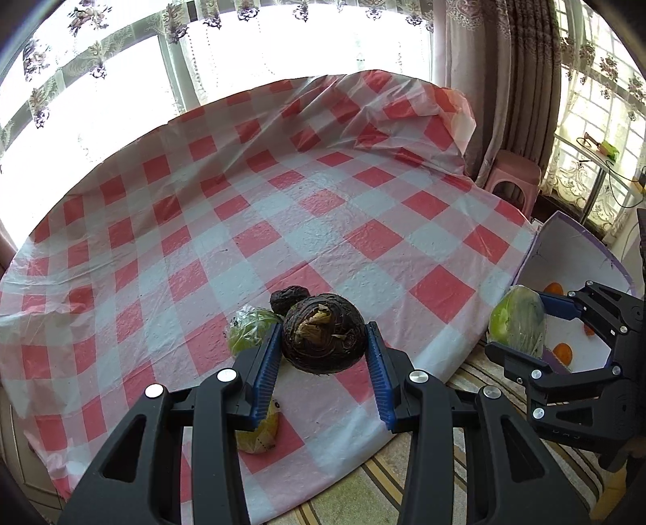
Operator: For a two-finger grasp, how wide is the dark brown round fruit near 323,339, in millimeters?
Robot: 39 mm
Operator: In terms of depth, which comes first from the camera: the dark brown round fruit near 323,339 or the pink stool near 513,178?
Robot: the dark brown round fruit
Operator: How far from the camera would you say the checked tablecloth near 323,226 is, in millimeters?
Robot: 335 mm
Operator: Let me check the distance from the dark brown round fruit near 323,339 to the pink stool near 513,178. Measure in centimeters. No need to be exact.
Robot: 128 cm
